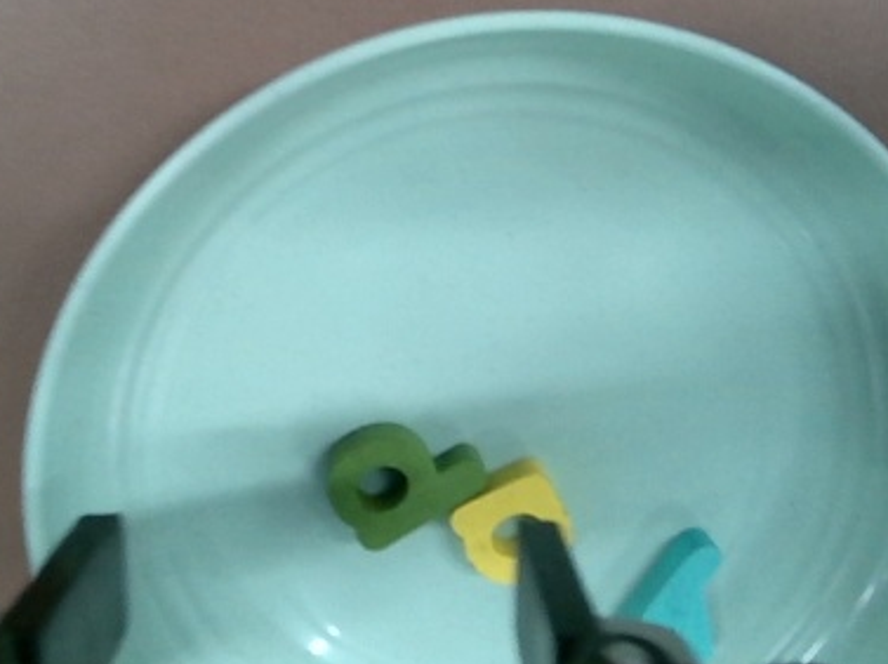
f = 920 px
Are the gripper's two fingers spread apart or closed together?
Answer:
The two fingers are spread apart.
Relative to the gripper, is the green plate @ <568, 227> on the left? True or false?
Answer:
false
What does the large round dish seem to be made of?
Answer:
It seems to be made of smooth, slightly glossy plastic or a similar material.
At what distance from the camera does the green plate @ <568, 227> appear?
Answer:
Depth: 8 inches.
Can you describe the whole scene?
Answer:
A pale green-blue round plate sits on a brownish surface, holding three small pieces coloured green, yellow and blue, some of which look like letters. Dark gripper fingers reach in from the bottom of the view, partly covering the yellow and blue pieces.
